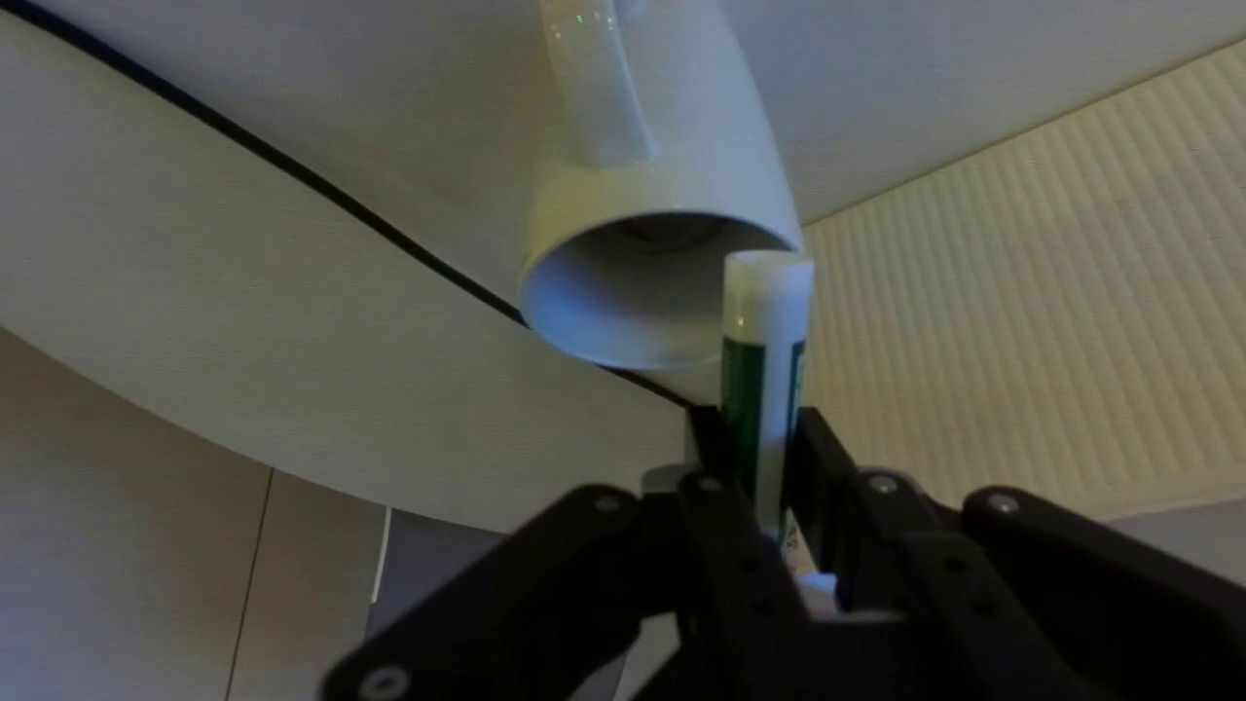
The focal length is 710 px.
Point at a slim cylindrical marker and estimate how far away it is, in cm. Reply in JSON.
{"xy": [767, 280], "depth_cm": 14.3}
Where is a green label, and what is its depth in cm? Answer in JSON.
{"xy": [742, 353], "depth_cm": 14.6}
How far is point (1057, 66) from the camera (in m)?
0.27
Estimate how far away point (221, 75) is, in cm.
26.2
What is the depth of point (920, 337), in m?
0.28
